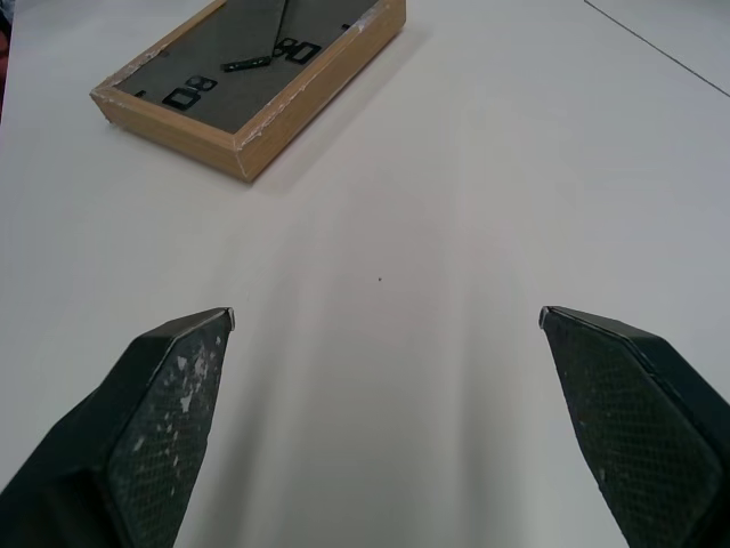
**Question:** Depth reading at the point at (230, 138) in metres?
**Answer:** 0.206

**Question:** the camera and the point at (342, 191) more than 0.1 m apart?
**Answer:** Yes

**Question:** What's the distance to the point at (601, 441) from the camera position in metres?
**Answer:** 0.078

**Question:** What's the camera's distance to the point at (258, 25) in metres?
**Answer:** 0.264

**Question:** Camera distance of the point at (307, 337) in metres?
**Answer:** 0.176

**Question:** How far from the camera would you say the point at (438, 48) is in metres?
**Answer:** 0.279

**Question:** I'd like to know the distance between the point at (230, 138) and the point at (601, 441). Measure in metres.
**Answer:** 0.187

